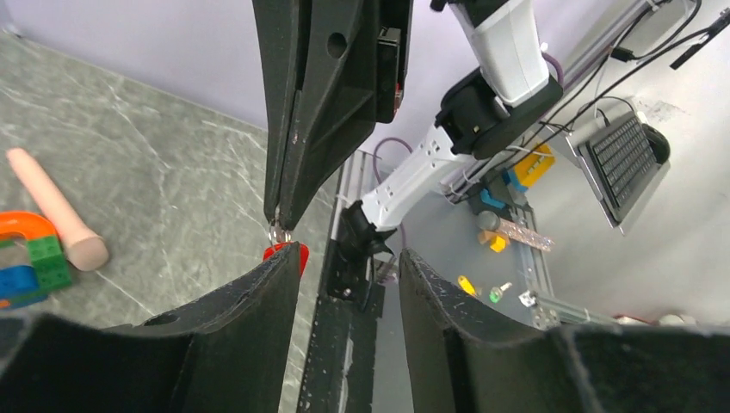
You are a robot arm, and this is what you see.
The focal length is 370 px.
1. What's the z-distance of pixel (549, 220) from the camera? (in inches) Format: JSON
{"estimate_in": 54.9}
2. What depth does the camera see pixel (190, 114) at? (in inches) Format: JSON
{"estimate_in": 30.4}
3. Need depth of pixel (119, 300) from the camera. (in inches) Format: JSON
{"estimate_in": 21.0}
